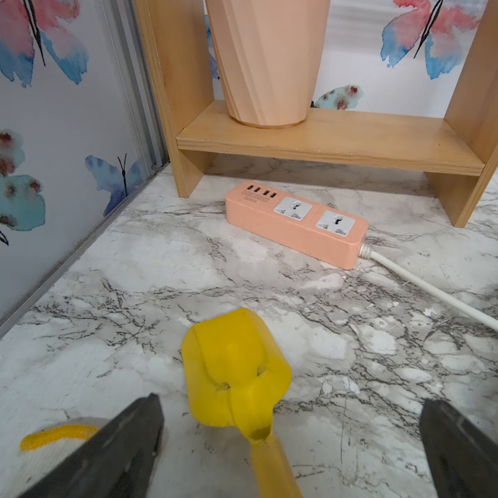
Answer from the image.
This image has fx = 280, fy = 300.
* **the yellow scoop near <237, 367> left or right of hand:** Left
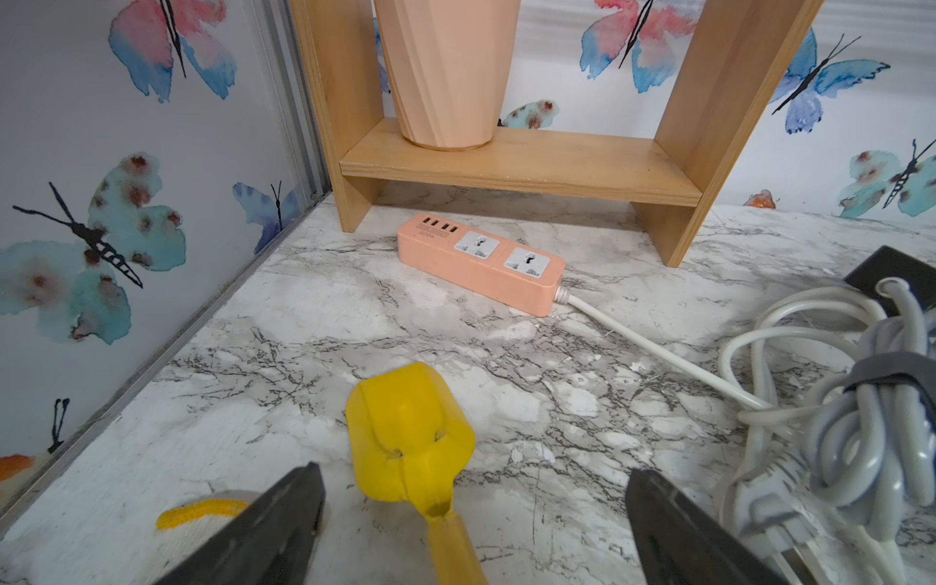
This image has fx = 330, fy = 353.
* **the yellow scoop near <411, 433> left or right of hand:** Left
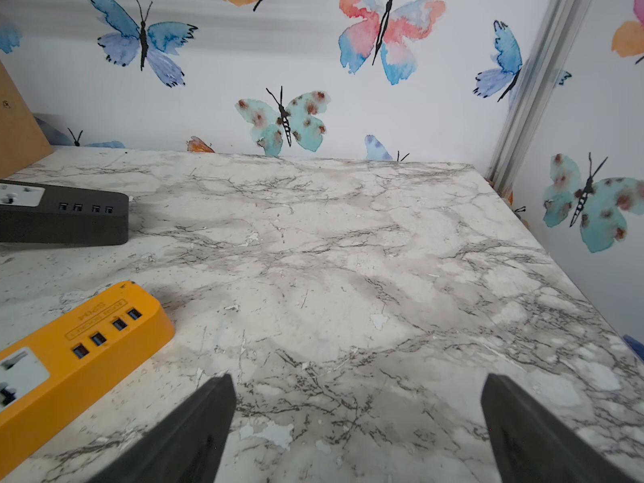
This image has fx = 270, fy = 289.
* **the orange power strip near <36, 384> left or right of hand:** Left
